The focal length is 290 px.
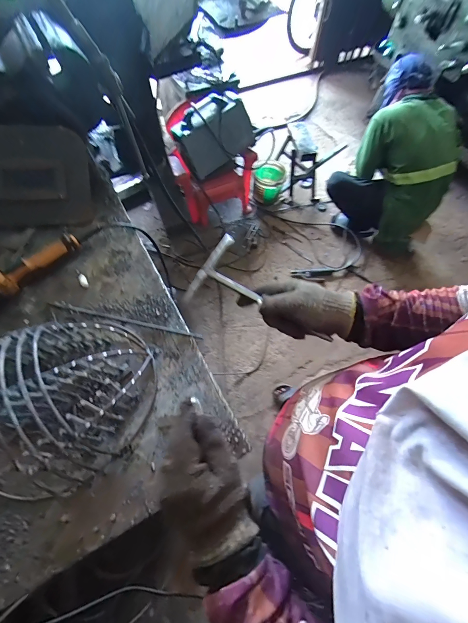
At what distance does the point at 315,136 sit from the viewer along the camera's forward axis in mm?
2151

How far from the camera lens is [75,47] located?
20.78 inches

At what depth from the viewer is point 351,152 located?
204.8cm

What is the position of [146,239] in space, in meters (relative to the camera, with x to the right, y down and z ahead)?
(-0.501, -0.414, 1.673)

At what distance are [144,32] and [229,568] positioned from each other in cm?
156.7

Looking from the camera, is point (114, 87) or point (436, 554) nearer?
point (436, 554)

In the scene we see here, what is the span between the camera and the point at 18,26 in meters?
0.530

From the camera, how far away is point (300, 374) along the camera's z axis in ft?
4.439

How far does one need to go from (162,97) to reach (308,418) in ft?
6.673

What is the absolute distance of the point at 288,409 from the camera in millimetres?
400

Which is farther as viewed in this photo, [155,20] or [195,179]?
[195,179]

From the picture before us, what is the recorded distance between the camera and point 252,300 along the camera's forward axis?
0.441 metres

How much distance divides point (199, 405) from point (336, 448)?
0.213m

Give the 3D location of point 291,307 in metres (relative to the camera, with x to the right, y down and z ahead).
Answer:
(0.077, -0.005, 0.391)

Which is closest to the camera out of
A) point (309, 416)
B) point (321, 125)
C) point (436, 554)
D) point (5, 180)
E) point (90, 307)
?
point (436, 554)

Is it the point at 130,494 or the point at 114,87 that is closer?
the point at 130,494

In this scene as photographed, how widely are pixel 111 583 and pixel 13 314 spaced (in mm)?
1067

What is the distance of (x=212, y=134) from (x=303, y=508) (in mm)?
1512

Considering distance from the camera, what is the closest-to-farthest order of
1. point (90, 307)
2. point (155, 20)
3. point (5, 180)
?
1. point (90, 307)
2. point (5, 180)
3. point (155, 20)

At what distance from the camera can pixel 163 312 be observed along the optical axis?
50.6 centimetres

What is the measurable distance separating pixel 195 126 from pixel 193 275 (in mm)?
696

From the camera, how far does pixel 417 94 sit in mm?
1338

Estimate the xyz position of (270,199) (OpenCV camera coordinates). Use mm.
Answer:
(221, -681, 1773)
